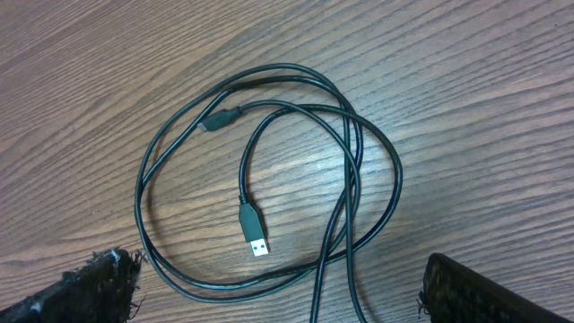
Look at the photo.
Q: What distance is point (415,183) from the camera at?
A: 19.7 centimeters
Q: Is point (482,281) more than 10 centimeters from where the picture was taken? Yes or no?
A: no
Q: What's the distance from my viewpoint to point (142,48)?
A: 27.4 centimeters
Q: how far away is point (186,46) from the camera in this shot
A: 26.1 centimeters
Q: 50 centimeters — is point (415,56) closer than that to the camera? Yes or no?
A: yes
